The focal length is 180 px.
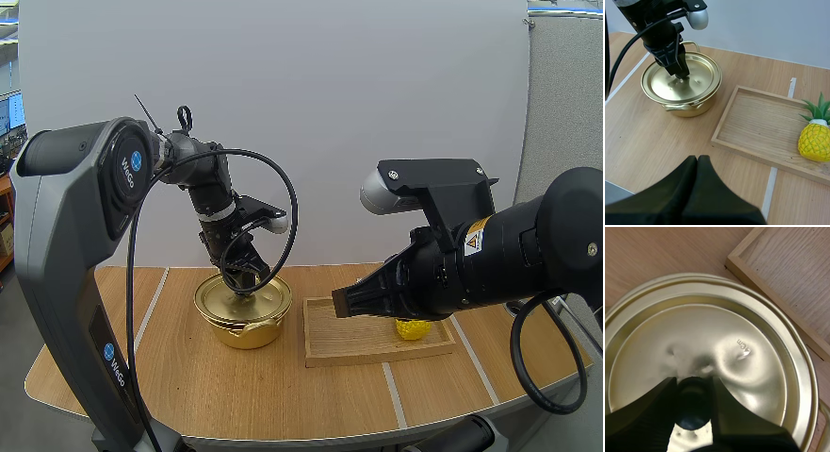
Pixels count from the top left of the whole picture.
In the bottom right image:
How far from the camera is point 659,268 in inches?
7.89

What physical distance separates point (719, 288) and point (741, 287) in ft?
0.052

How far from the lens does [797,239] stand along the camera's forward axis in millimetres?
195

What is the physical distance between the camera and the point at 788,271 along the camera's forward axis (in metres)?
0.197

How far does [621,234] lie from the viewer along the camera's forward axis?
0.196 meters

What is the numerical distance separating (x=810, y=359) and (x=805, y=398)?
28mm

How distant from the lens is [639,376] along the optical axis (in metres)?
0.143

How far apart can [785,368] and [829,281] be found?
12.6 centimetres

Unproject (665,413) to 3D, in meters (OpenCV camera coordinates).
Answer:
(-0.030, 0.042, 0.103)

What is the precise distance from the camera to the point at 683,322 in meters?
0.139

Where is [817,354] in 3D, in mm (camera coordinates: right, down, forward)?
(115, 17, 210)

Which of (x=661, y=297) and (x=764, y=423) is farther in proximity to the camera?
(x=661, y=297)

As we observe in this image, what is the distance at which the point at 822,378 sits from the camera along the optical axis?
21.5 centimetres

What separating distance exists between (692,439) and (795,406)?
0.270 feet

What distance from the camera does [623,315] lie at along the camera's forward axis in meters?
0.130

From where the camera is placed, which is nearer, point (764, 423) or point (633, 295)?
point (764, 423)

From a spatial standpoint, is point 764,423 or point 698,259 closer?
point 764,423
